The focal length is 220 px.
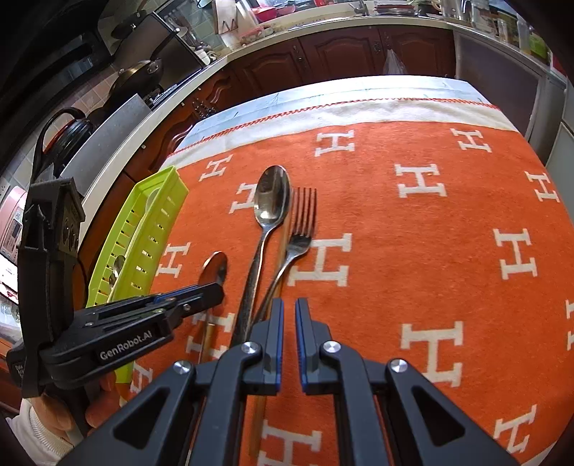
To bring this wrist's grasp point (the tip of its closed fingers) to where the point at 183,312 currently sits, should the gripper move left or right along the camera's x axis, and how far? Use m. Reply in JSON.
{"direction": "left", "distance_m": 0.076}

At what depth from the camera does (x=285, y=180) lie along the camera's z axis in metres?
0.200

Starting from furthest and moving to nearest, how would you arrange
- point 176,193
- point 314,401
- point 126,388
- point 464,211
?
point 176,193, point 126,388, point 464,211, point 314,401

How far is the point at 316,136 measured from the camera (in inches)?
9.84

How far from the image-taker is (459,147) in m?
0.169

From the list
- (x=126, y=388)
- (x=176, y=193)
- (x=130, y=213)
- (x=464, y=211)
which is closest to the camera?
(x=464, y=211)

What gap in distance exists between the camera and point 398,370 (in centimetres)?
6.1

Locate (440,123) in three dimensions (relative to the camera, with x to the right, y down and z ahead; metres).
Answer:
(0.193, -0.157, 0.195)

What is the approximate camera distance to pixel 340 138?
234 mm

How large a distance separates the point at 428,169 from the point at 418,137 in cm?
5.6

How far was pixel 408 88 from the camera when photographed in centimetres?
26.1

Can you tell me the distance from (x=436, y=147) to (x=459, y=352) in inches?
7.88

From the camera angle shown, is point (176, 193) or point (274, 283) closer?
point (274, 283)

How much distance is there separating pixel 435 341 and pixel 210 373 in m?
0.132

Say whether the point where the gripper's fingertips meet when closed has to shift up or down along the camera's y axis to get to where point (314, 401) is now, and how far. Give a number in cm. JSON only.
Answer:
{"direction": "down", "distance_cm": 6.5}

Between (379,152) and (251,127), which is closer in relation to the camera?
(379,152)

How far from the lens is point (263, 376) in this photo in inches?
2.60

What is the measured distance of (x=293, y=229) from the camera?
0.617 feet

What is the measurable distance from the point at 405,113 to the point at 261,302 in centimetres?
29.1

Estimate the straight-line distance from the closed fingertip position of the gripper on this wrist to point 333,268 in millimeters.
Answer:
51

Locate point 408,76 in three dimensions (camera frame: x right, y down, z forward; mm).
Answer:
(241, -340, 286)

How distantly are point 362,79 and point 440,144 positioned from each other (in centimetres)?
26.3

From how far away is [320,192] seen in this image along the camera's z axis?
0.202 m

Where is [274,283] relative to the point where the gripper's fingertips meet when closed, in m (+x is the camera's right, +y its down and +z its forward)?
(-0.011, -0.009, 0.036)

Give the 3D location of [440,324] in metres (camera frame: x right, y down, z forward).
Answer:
(0.101, 0.051, 0.113)

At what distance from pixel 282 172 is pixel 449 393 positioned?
0.753 feet

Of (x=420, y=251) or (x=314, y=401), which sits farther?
(x=420, y=251)
